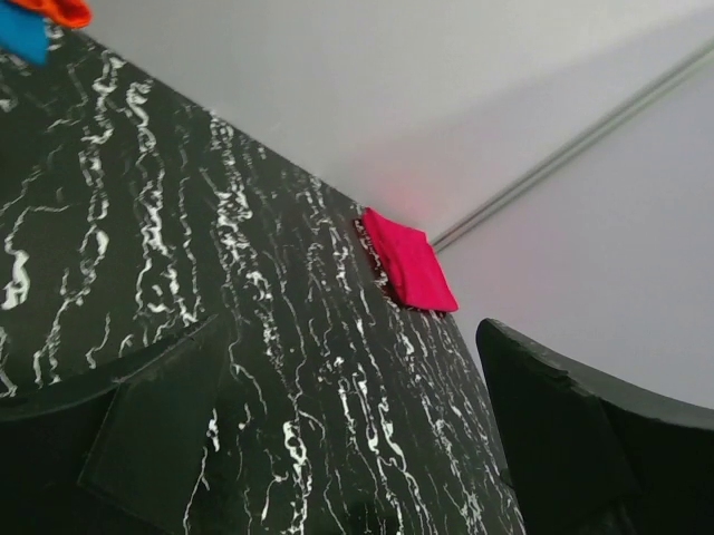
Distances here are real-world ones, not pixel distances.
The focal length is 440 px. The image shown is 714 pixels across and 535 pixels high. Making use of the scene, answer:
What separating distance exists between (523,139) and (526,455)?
0.940 m

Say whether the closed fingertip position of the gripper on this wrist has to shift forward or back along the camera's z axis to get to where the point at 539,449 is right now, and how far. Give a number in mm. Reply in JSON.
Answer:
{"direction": "back", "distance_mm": 48}

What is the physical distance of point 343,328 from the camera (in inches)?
24.25

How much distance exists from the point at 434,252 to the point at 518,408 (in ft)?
3.411

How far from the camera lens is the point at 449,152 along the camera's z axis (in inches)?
35.39

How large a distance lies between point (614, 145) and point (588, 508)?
41.05 inches

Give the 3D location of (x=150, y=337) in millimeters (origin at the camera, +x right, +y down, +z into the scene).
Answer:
(-180, 57, 374)

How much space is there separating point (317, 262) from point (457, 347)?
39.9 cm

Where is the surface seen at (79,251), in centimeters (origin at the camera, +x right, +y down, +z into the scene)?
(-23.9, -1.7, 37.0)

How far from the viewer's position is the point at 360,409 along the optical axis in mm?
541

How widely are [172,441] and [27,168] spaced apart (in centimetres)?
38.8

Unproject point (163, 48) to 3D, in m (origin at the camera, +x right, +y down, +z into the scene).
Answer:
(-0.268, -0.306, 0.590)

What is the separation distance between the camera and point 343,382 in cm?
54.3

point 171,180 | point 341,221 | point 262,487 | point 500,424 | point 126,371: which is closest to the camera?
point 126,371

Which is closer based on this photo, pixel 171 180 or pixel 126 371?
pixel 126 371

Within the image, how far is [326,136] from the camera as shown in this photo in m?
0.784

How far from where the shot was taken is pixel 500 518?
2.107 ft

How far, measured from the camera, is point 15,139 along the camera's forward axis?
0.384 metres

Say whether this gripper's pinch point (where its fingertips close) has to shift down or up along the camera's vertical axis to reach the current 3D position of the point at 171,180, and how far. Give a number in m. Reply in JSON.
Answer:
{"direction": "up", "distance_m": 0.129}

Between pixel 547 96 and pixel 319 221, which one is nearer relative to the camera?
pixel 319 221

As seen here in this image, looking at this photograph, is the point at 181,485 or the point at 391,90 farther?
the point at 391,90

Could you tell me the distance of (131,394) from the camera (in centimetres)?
8.6

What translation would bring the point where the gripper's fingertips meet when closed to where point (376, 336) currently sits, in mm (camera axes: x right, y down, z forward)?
(30, 81, 527)

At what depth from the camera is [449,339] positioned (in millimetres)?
894

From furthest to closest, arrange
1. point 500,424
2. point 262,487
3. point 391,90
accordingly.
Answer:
1. point 391,90
2. point 262,487
3. point 500,424

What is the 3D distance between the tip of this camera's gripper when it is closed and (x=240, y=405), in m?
0.299

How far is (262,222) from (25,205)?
0.296m
